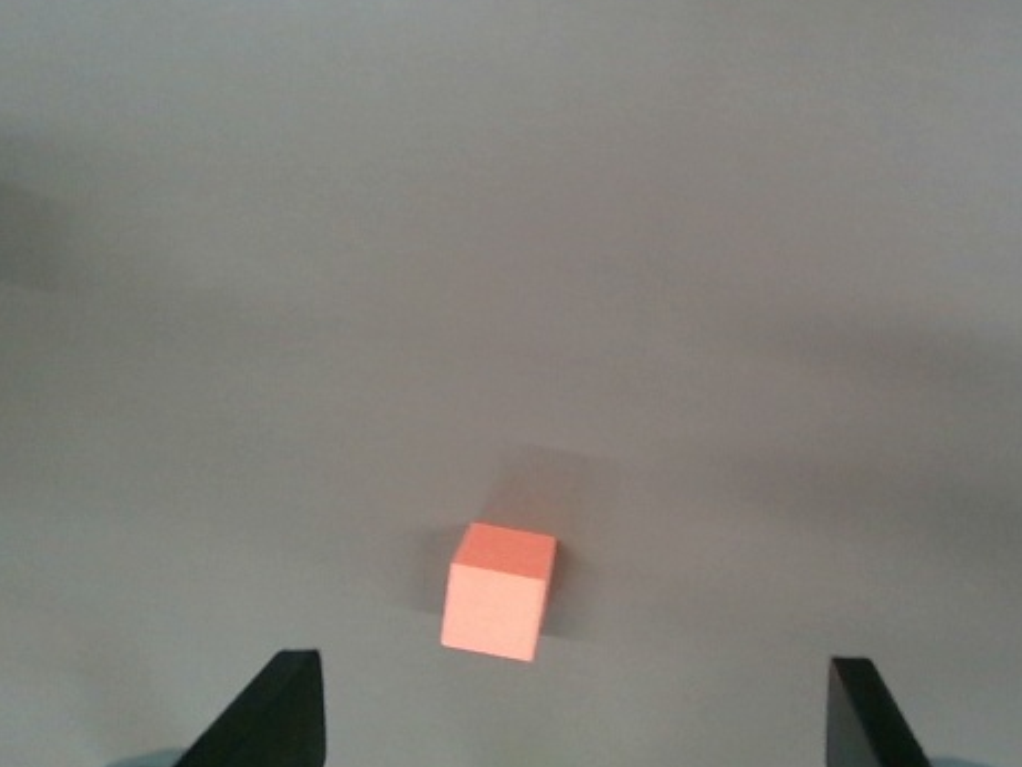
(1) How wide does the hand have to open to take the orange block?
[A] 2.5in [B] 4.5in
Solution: [A]
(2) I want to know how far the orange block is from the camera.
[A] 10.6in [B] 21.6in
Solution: [B]
